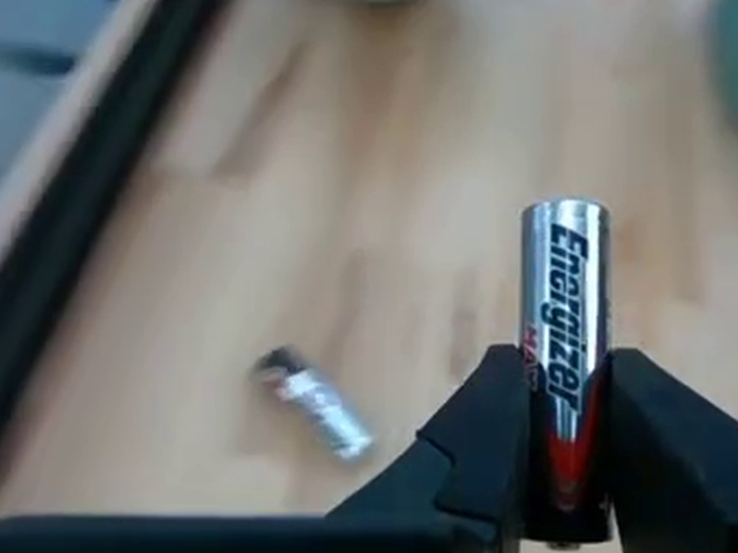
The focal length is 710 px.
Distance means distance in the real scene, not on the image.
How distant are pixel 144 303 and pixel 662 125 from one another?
258mm

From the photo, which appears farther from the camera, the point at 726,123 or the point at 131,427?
the point at 726,123

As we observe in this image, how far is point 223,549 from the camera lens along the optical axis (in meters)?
0.037

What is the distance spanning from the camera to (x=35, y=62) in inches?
58.52

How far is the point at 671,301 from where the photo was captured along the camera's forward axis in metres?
0.290

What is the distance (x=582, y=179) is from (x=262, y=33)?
176 millimetres

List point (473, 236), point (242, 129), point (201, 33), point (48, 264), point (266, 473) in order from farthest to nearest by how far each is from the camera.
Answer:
1. point (201, 33)
2. point (242, 129)
3. point (473, 236)
4. point (48, 264)
5. point (266, 473)

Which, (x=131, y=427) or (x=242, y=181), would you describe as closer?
(x=131, y=427)

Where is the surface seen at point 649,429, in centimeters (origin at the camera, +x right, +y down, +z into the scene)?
(3.1, 1.7, 7.4)

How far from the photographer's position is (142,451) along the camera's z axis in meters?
0.254

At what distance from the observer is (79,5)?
158.0 centimetres

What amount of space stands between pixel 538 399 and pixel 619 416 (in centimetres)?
1.2

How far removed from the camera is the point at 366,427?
25.9 centimetres

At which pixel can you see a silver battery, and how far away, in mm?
[564, 308], 97 mm

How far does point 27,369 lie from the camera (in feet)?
0.877

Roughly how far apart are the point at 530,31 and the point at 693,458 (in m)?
0.353

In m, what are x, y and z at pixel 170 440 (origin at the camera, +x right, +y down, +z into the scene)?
(-0.065, 0.055, 0.256)

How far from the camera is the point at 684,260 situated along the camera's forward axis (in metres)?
0.301
